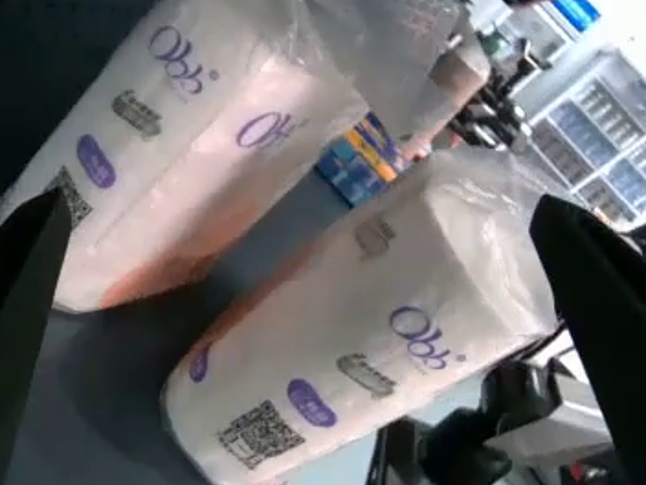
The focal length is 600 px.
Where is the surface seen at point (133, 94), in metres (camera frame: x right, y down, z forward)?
(-0.073, -0.057, 0.225)

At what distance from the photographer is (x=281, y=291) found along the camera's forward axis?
266mm

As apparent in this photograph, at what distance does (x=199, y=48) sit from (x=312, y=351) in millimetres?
125

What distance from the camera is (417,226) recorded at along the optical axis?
229 mm

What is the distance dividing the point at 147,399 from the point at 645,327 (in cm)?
23.0

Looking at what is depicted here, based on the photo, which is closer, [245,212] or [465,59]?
[245,212]

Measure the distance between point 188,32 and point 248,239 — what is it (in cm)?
24.5

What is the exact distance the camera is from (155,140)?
22.7 centimetres

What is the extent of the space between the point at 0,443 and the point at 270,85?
16.6 centimetres

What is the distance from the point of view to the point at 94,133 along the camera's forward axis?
0.233m

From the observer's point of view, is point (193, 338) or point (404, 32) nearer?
point (404, 32)

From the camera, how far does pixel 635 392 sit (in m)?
0.096

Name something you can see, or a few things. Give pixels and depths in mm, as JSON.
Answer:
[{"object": "back pack", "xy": [171, 140], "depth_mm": 226}]

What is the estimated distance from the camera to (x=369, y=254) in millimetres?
239

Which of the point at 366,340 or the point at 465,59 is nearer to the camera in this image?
the point at 366,340

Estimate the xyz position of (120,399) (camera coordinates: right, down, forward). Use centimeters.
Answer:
(-9.1, 7.0, 26.2)

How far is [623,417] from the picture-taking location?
3.93 inches

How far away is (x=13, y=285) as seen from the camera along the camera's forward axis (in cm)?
8.8
